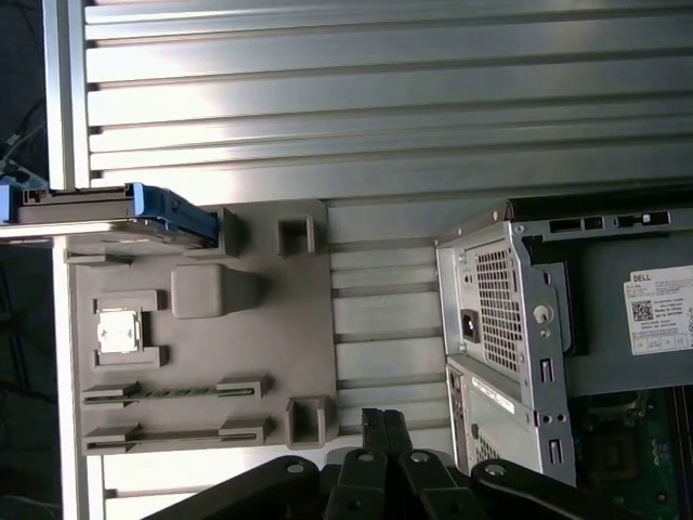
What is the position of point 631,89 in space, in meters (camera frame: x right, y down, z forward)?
(0.258, -0.158, 0.382)

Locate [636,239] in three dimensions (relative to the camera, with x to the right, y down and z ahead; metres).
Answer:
(0.149, -0.013, 0.219)

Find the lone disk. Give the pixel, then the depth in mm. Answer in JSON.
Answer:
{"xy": [99, 205], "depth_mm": 222}

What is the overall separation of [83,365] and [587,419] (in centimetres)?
42.3

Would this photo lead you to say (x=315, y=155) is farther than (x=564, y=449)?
Yes

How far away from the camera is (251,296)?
0.342m

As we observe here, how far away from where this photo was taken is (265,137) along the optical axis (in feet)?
1.238

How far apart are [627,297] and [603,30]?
297mm

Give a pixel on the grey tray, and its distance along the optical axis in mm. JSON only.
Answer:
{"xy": [200, 359], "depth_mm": 363}

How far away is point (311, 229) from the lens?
0.331 metres

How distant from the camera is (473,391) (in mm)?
297

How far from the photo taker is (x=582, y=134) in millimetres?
380

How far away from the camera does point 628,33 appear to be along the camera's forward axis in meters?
0.385

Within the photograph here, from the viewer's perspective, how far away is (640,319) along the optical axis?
8.55 inches

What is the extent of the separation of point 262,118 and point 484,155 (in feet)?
0.653

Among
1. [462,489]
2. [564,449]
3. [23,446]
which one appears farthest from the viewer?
[23,446]

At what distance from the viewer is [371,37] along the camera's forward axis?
0.381 m

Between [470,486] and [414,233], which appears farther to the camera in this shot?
[414,233]

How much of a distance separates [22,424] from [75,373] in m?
1.066
